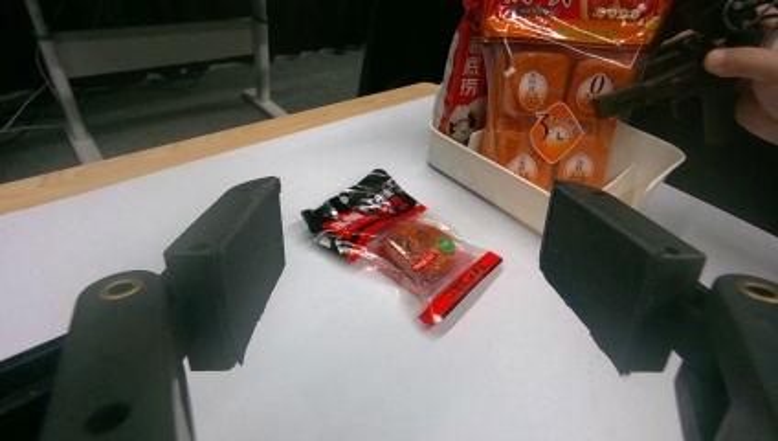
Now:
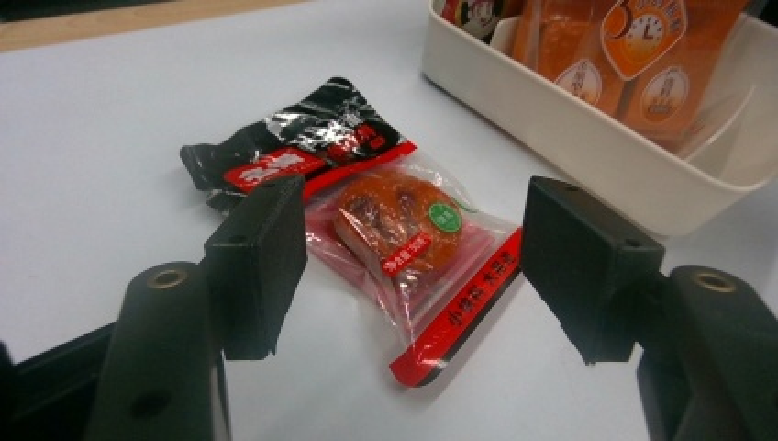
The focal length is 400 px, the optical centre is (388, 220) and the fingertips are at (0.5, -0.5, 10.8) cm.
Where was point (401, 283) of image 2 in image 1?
[423, 278]
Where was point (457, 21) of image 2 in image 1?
[447, 132]
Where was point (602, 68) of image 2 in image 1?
[535, 157]
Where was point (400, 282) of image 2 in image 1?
[423, 277]
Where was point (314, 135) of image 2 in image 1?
[367, 202]
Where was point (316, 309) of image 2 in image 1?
[376, 294]
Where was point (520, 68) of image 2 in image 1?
[484, 159]
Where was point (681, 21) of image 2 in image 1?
[578, 128]
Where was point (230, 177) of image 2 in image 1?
[326, 226]
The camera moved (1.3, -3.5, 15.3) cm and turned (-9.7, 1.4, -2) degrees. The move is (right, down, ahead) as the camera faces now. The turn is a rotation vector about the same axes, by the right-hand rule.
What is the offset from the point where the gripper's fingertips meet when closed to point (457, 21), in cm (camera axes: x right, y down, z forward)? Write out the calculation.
In image 1: (447, 132)
Lens distortion: small
With the camera's turn undone = (447, 132) rotated by (9.7, -1.4, 2) degrees = (444, 60)
Disparity in y = 60 - 21 = 39 px
Pixels from centre = 60 - 220 = -160 px
Depth = (focal length * move down - pixels from centre * move ahead) / disparity = (400 * (-3.5) - (-160) * 15.3) / 39 = (-1400 - (-2448)) / 39 = 1048 / 39 = 26.9 cm
Right of the camera = (x - centre x) * depth / focal length = (457 - 388) * 26.9 / 400 = 4.6 cm
Down from the camera = (y - centre y) * depth / focal length = (21 - 220) * 26.9 / 400 = -13.4 cm
From the fingertips = (right, down, depth) - fingertips = (4.6, -13.4, 26.9) - (0.5, -0.5, 10.8) = (4.1, -12.9, 16.1) cm
Between the fingers? no
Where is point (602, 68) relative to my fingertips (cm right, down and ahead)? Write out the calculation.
In image 1: (535, 157)
Lens distortion: small
With the camera's turn undone = (535, 157) rotated by (9.7, -1.4, 2) degrees = (533, 91)
Disparity in x = 533 - 602 = -69 px
Pixels from centre = 533 - 388 = 145 px
Depth = (focal length * move right - pixels from centre * move ahead) / disparity = (400 * 1.3 - 145 * 15.3) / (-69) = (520 - 2218.5) / (-69) = -1698.5 / (-69) = 24.6 cm
Right of the camera = (x - centre x) * depth / focal length = (602 - 388) * 24.6 / 400 = 13.2 cm
Down from the camera = (y - centre y) * depth / focal length = (68 - 220) * 24.6 / 400 = -9.3 cm
From the fingertips = (right, down, depth) - fingertips = (13.2, -9.3, 24.6) - (0.5, -0.5, 10.8) = (12.7, -8.8, 13.8) cm
Between the fingers? no
